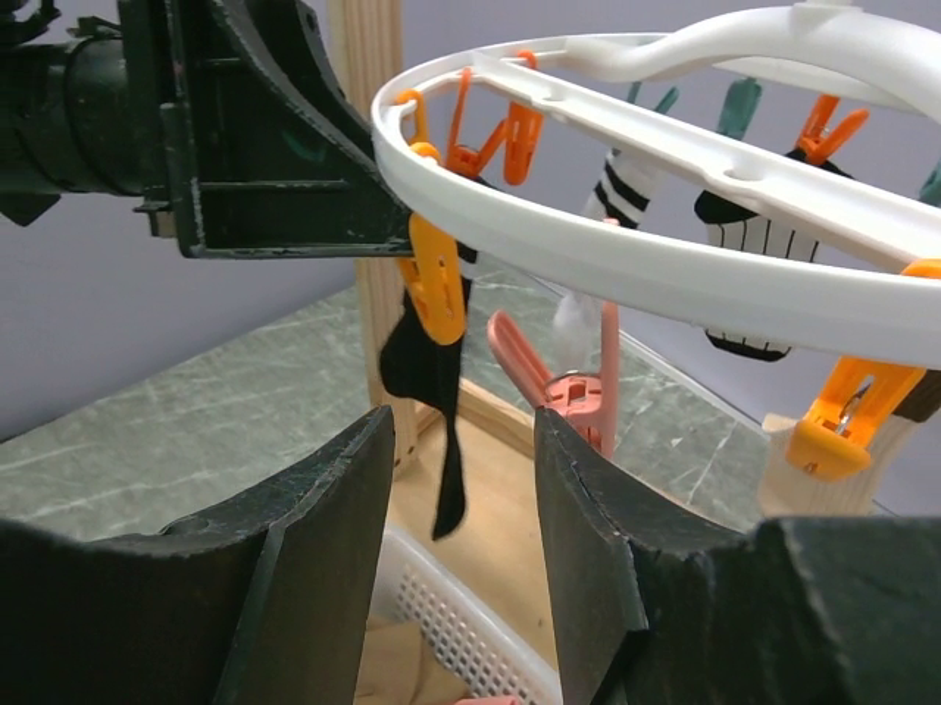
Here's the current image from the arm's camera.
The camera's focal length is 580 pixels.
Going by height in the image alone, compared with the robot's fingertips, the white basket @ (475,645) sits lower.
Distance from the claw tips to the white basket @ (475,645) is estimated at 0.351 m.
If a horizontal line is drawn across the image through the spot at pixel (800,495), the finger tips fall above it.
